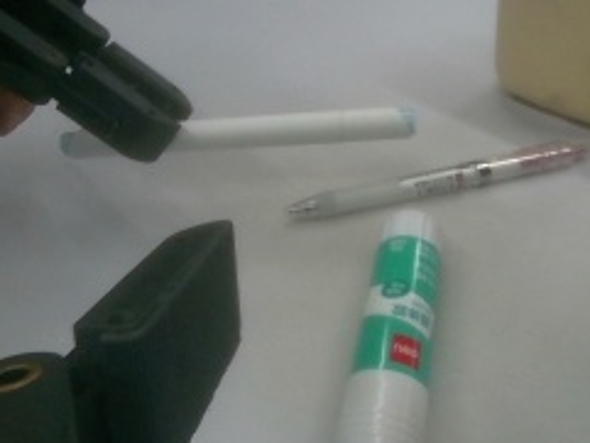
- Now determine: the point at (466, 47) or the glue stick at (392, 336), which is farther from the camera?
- The point at (466, 47)
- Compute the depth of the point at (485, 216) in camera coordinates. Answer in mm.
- 227 mm
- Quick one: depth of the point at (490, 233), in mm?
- 219 mm
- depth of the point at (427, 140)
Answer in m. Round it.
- 0.27 m
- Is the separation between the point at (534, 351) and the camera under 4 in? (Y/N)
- N
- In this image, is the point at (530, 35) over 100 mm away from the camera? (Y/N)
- Y
